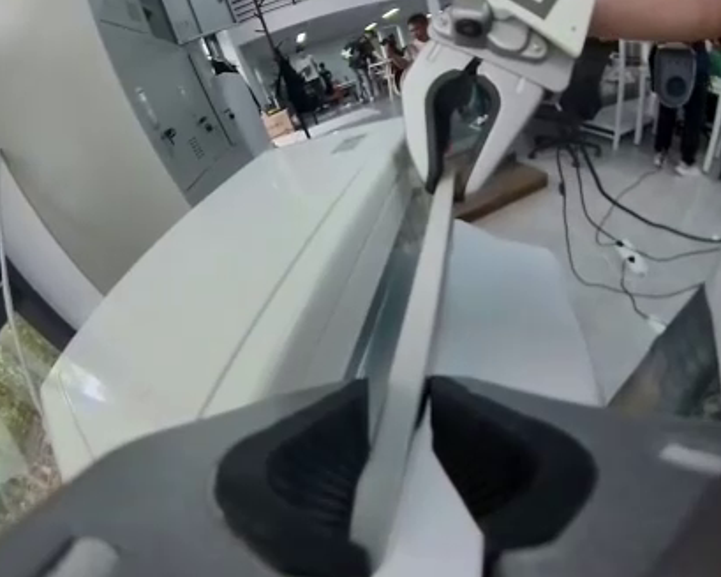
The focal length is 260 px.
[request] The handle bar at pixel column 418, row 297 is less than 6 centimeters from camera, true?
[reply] no
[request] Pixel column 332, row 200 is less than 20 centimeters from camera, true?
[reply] yes
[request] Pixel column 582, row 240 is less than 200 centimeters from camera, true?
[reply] yes
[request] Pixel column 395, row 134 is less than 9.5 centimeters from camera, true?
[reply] no
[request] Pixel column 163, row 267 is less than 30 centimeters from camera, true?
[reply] yes
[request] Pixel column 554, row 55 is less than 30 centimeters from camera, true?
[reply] yes
